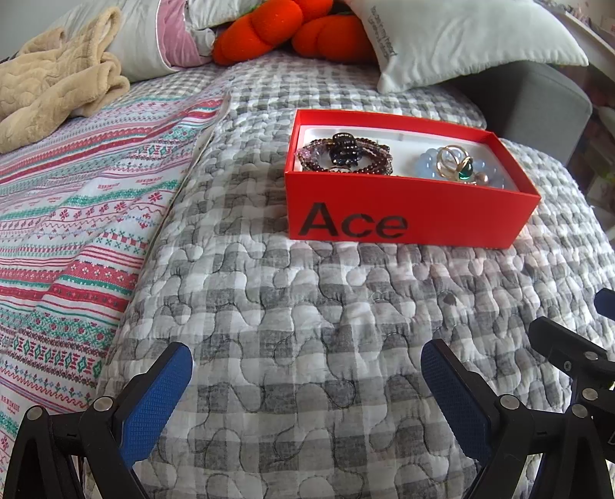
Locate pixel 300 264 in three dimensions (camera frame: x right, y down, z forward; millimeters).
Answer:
(-6, 4, 185)

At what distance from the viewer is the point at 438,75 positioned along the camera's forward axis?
1.154ft

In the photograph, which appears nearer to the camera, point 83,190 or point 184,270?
point 184,270

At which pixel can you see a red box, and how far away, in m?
(404,215), 0.173 m

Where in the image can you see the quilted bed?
[308, 307]

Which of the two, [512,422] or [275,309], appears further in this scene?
[275,309]

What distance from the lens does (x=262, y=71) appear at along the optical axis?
0.49m

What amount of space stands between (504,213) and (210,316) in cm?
20.5

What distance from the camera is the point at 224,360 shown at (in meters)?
0.14

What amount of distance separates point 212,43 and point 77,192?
55.4cm

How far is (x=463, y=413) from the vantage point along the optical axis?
6.9cm

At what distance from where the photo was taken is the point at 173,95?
0.50 m

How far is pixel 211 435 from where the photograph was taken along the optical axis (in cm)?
11.7

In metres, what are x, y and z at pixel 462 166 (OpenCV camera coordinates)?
(0.108, -0.064, 0.171)

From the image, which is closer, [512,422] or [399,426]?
[512,422]

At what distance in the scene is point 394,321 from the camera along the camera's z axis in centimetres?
15.9

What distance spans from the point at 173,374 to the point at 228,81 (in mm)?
520

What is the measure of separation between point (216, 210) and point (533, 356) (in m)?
0.26

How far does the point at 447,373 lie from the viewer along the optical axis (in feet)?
0.28
